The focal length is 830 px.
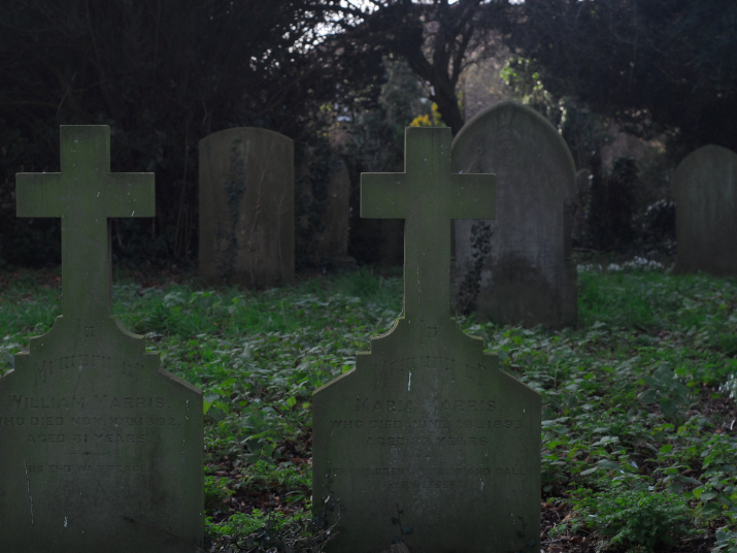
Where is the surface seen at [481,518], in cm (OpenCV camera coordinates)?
(45, 96, 330)

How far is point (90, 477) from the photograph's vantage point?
128 inches

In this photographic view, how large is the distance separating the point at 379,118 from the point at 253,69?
31.3ft

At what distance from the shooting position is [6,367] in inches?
220

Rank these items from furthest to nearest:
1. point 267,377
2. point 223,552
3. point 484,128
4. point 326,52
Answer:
point 326,52
point 484,128
point 267,377
point 223,552

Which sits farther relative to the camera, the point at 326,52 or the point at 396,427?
the point at 326,52

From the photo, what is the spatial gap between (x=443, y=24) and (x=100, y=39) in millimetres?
6928

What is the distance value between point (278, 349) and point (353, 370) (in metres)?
2.92

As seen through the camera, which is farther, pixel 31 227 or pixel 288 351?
pixel 31 227

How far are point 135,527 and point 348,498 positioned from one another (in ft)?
2.78

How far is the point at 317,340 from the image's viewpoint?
6.49m

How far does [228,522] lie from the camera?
341 centimetres

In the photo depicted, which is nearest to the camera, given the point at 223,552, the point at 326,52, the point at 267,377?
the point at 223,552

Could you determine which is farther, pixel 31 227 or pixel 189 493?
pixel 31 227

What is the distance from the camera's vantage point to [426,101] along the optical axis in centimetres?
2729

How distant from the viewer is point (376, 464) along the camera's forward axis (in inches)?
129

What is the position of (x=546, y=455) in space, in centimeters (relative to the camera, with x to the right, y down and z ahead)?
(89, 89, 413)

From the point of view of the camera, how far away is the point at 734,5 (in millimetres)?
13276

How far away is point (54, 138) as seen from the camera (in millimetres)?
11518

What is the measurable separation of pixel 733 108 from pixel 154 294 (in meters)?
11.7

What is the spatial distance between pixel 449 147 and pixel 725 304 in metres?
5.64

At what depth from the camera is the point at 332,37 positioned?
13428 mm

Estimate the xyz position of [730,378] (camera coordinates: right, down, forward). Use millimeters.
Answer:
(2388, 670, 5488)
